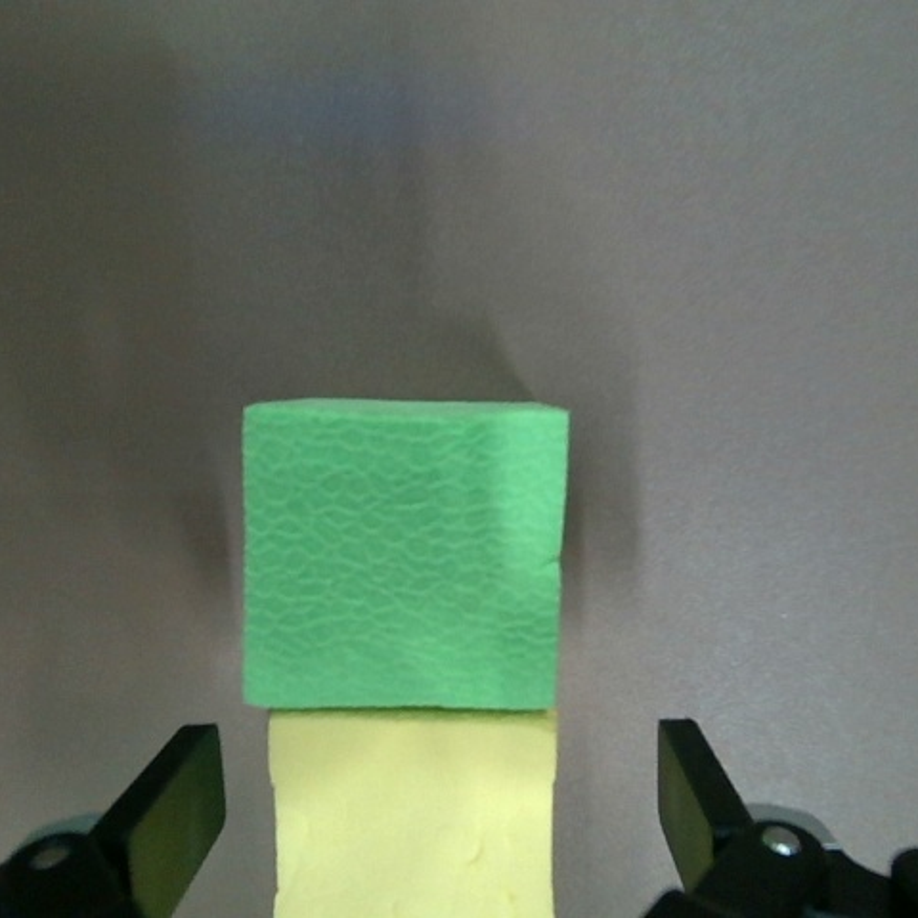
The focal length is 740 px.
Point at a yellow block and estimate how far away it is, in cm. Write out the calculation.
Position in the image: (415, 813)
Opposite edges: (278, 813), (551, 813)
Size in pixels = 551 - 278 = 273 px
Physical size ≈ 5.4 cm
Depth = focal length * physical size / size in pixels = 740 * 5.4 / 273 = 14.6 cm
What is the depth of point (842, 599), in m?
0.198
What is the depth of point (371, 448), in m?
0.143
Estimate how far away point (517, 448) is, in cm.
14.1
